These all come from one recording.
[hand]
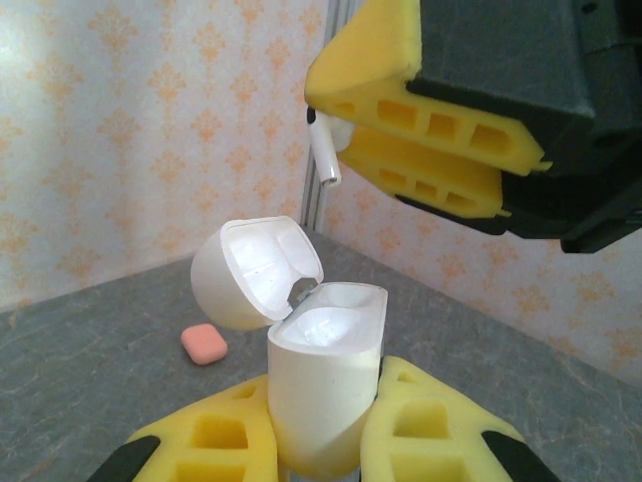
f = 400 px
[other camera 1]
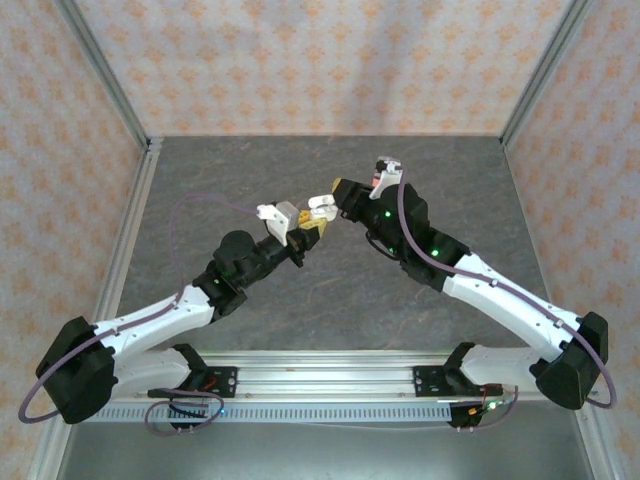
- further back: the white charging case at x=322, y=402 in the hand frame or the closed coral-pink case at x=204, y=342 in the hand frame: The closed coral-pink case
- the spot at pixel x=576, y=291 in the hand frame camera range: 61 cm
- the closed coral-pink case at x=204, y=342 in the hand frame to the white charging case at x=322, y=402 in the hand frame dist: 44 cm
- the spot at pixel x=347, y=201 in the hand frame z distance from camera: 86 cm
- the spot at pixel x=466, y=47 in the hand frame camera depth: 8 cm
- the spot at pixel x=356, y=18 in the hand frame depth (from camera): 10 cm
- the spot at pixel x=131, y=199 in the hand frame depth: 59 cm
